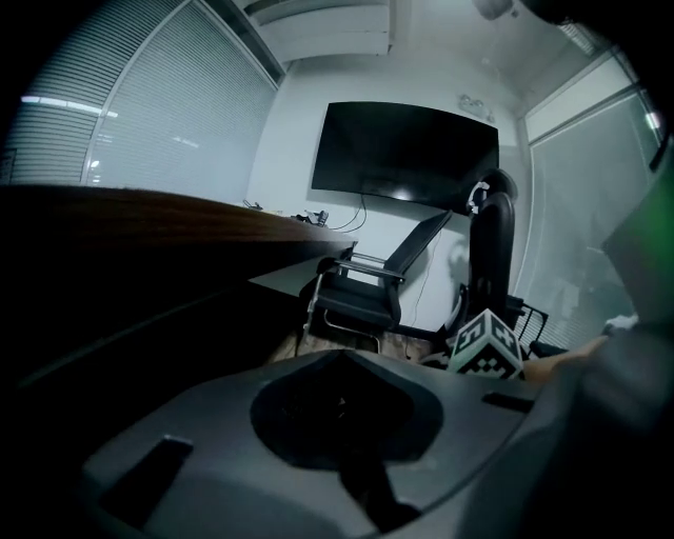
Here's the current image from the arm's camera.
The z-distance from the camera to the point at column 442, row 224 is 59.2 cm.
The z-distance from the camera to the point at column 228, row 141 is 91.1 cm.
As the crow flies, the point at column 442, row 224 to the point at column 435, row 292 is 66.5 cm.
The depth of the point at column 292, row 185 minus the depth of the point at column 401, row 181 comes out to 32.0 cm.
